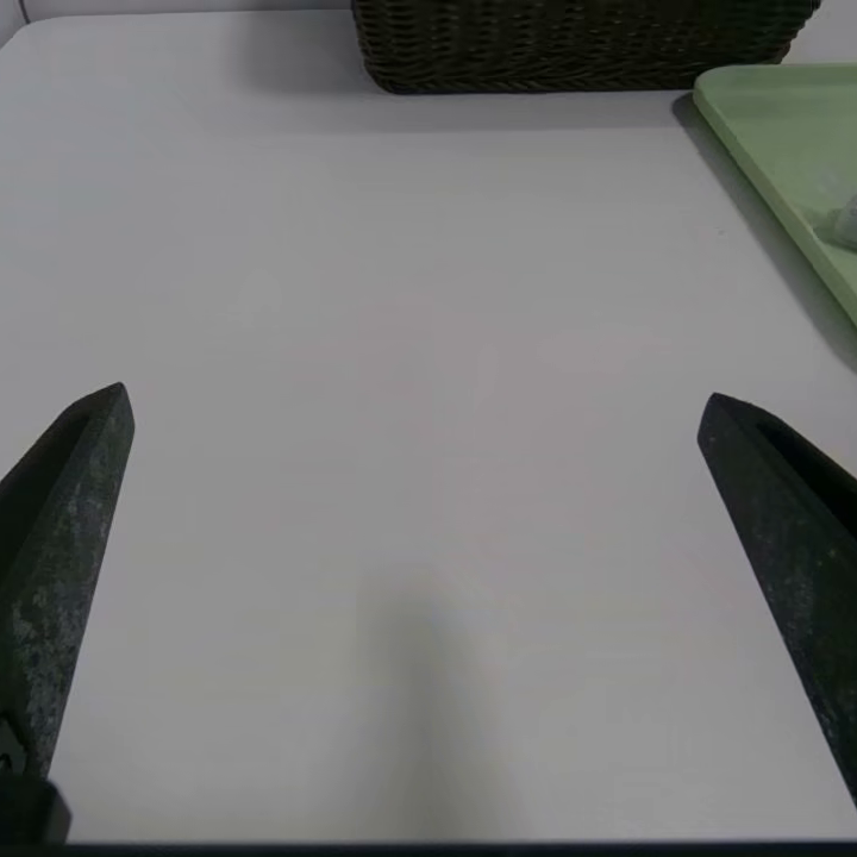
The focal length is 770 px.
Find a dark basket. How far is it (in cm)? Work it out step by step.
Position in the image: (443, 45)
Edges: (361, 46), (788, 46)
Size in pixels = 788 - 361 = 427 px
Real size: about 23.4 cm
Depth = focal length * real size / size in pixels = 770 * 23.4 / 427 = 42.2 cm
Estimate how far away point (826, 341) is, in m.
0.28
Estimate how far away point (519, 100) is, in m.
0.43
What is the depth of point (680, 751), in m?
0.17
